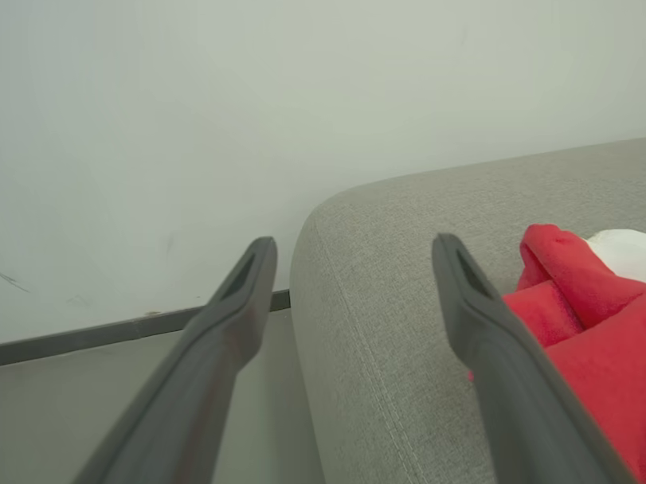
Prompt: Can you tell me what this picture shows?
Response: Two dark gripper fingers reach over a grey cushioned piece of furniture with a red and white soft item on it, in front of a pale wall.

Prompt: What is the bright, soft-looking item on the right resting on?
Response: a grey upholstered seat

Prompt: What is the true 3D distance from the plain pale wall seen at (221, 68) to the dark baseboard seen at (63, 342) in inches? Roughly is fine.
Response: It comes to 25 in.

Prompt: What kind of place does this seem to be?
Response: It looks like an indoor room with a plain pale wall and a smooth grey floor.

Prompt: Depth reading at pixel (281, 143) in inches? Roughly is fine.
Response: 27 in from the camera.

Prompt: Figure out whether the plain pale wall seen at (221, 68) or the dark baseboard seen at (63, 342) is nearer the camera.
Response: It's the plain pale wall.

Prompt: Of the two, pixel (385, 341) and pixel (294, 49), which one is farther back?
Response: Pixel (294, 49) sits farther back.

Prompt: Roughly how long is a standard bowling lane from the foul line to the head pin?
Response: about 18 metres (60 feet)

